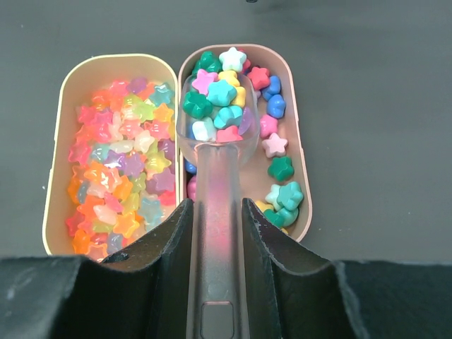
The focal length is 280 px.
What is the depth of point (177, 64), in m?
0.300
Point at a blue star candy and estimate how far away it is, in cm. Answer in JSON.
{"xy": [164, 94], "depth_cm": 26.7}
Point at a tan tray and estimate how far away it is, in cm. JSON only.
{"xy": [256, 183], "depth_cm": 25.4}
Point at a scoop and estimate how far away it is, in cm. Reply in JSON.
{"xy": [217, 312], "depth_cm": 10.6}
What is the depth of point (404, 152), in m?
0.275
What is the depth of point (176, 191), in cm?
21.4
